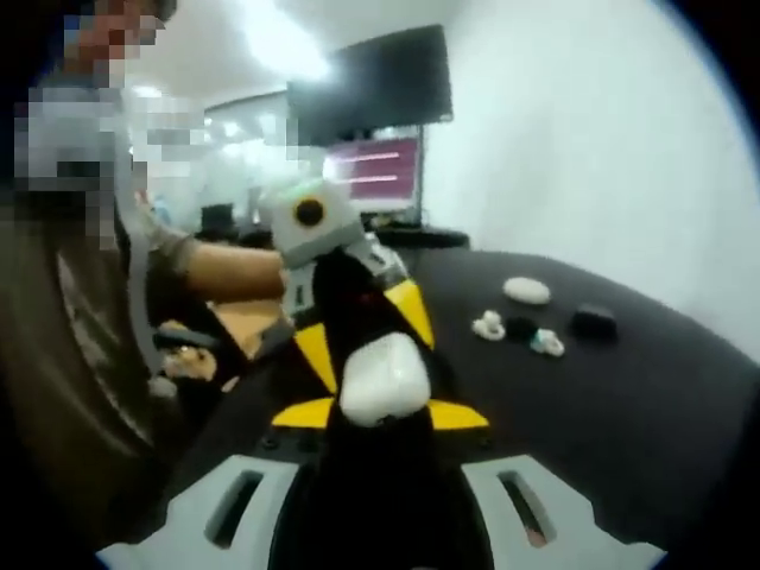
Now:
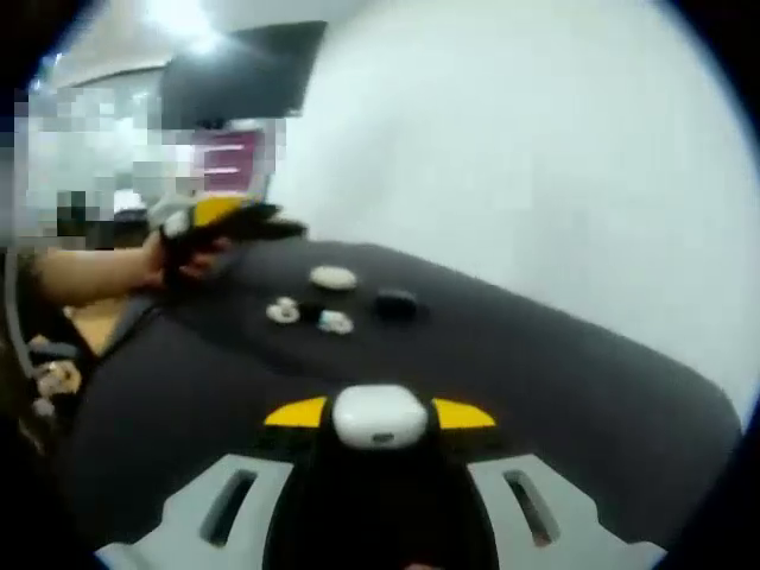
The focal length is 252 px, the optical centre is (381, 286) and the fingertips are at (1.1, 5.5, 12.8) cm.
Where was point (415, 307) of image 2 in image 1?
[615, 327]
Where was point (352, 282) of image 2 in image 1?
[546, 296]
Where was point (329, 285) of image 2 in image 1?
[524, 299]
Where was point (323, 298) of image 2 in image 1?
[520, 313]
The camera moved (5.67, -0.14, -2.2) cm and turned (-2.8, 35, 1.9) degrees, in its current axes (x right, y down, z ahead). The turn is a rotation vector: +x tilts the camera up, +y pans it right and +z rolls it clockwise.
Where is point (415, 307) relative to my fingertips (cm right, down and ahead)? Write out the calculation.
Same point in image 1: (615, 327)
Lens distortion: too large to triangulate
Depth ≈ 30.7 cm
Right of the camera = (x − centre x) × depth ÷ focal length = (415 − 381) × 30.7 ÷ 252 = 4.1 cm
Down from the camera = (y − centre y) × depth ÷ focal length = (307 − 286) × 30.7 ÷ 252 = 2.6 cm
Offset = (right, down, depth) − fingertips = (4.1, 2.6, 30.7) − (1.1, 5.5, 12.8) = (3.0, -2.9, 17.9) cm
Between the fingers? no
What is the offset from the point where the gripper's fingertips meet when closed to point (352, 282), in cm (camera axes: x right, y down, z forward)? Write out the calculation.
Same point in image 1: (546, 296)
Lens distortion: too large to triangulate
Depth ≈ 35.0 cm
Right of the camera = (x − centre x) × depth ÷ focal length = (352 − 381) × 35.0 ÷ 252 = -4.0 cm
Down from the camera = (y − centre y) × depth ÷ focal length = (282 − 286) × 35.0 ÷ 252 = -0.6 cm
Offset = (right, down, depth) − fingertips = (-4.0, -0.6, 35.0) − (1.1, 5.5, 12.8) = (-5.1, -6.1, 22.2) cm
Between the fingers? no
